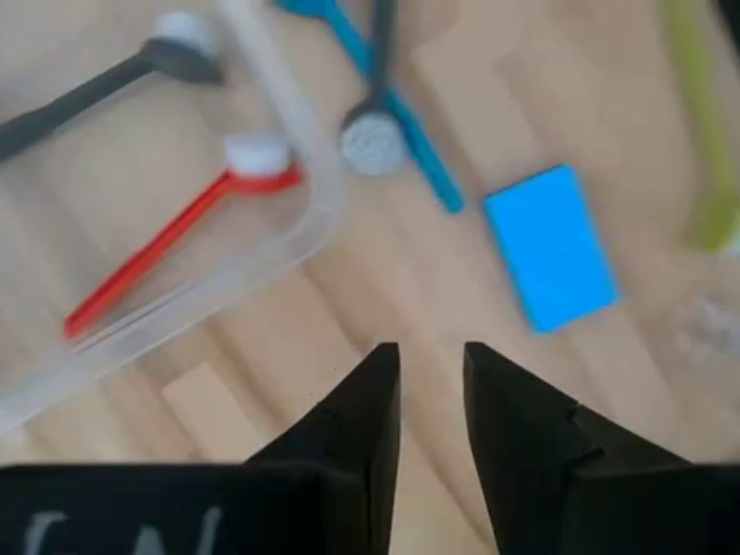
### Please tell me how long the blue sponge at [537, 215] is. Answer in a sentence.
The object referred to as the blue sponge at [537, 215] is roughly 4.0 in long.

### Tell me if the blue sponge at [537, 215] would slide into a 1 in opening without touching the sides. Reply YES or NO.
NO

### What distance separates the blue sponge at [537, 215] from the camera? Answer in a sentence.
The distance from the camera to the blue sponge at [537, 215] is 13.3 in.

